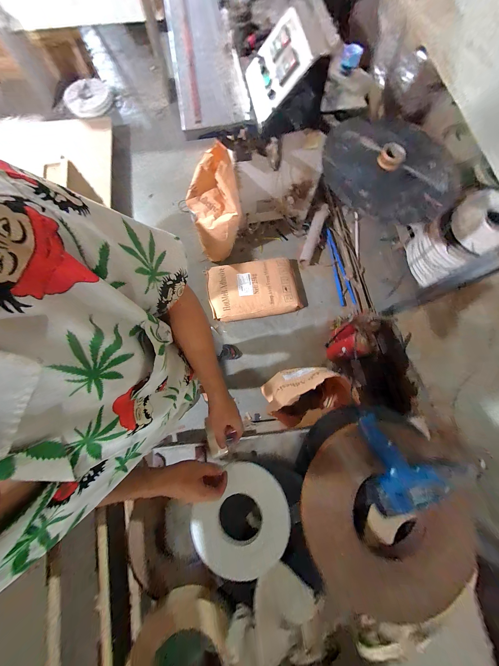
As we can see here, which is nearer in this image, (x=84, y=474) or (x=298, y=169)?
(x=84, y=474)

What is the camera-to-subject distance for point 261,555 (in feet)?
1.654

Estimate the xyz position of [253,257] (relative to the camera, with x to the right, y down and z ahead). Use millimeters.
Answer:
(34, -624, 1732)

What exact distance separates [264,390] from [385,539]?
94.6 cm

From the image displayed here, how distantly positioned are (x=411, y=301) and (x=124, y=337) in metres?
1.303

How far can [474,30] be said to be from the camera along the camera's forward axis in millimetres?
809

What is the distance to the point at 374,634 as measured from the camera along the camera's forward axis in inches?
18.22

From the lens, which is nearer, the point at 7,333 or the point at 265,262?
the point at 7,333

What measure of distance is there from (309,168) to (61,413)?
5.324ft

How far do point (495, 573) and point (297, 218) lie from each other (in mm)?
1980

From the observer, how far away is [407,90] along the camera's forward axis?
1.411m

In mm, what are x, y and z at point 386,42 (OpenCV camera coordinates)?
(815, -1730, 1256)

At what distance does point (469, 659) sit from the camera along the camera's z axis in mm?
495

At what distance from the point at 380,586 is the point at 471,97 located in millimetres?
1859

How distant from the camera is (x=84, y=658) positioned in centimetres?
44.4

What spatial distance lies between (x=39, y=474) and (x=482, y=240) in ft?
5.622

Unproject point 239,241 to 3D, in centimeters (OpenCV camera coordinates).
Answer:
(-8.2, -78.2, 180.4)

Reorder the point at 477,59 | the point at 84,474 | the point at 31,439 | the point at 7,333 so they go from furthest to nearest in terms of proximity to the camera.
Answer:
the point at 477,59
the point at 84,474
the point at 31,439
the point at 7,333

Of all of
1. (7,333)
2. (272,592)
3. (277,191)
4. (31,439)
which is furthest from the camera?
(277,191)

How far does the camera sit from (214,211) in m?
1.409

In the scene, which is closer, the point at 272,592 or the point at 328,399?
the point at 272,592

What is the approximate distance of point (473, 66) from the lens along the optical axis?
869mm

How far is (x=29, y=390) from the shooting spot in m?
0.143
